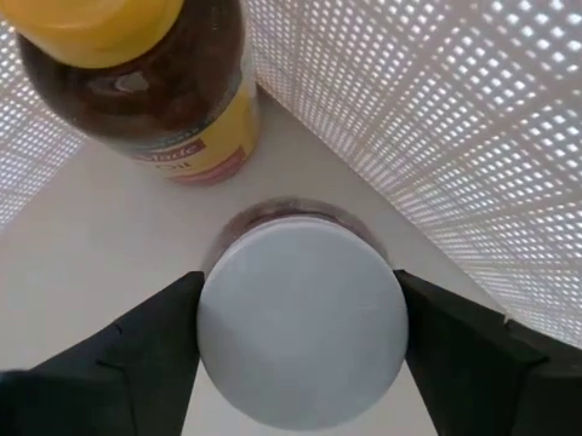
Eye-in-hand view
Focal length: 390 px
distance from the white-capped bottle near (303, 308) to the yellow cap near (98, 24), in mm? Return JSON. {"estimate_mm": 81}
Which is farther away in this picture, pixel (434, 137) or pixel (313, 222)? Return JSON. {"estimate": "pixel (434, 137)"}
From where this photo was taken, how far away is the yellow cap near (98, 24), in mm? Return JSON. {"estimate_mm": 89}
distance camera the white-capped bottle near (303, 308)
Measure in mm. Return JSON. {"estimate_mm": 87}
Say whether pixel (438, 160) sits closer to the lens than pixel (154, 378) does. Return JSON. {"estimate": false}
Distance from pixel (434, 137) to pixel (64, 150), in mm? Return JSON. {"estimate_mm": 188}
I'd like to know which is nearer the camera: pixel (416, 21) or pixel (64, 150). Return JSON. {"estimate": "pixel (416, 21)"}
